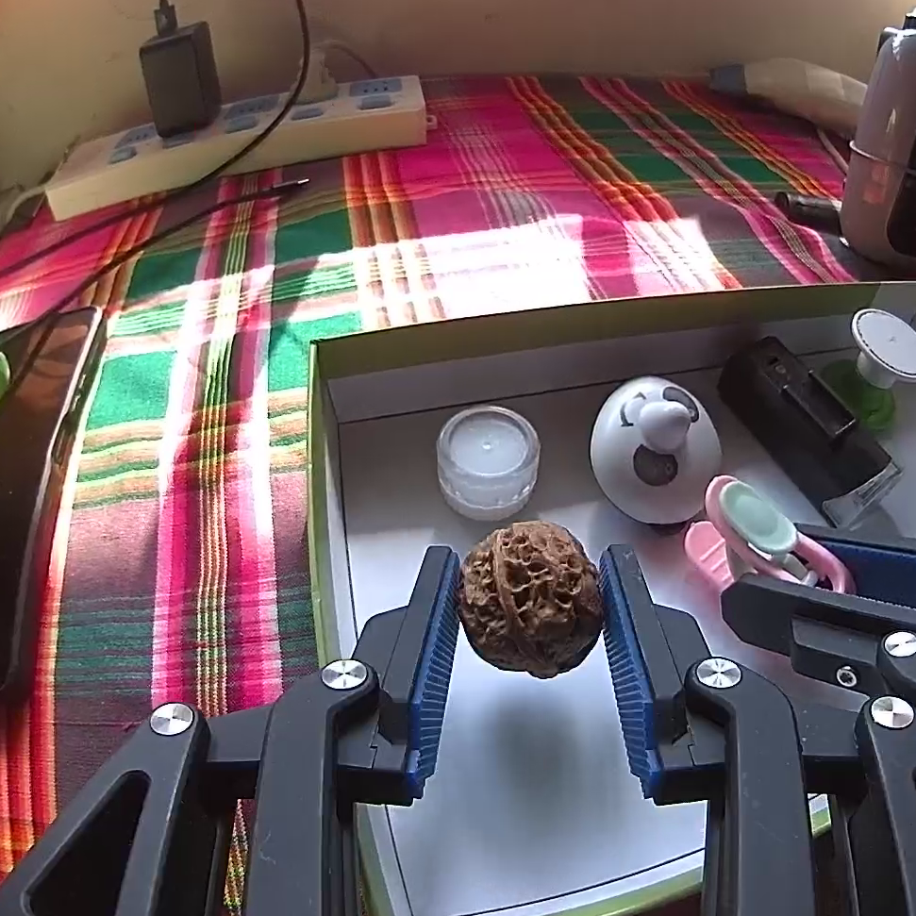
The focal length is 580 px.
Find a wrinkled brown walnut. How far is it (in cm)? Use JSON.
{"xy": [531, 611], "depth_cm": 10.2}
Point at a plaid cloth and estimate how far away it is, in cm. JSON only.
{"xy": [435, 190], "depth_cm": 27.4}
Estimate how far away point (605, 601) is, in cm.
10.7
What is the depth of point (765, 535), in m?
0.130
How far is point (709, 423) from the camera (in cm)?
16.6
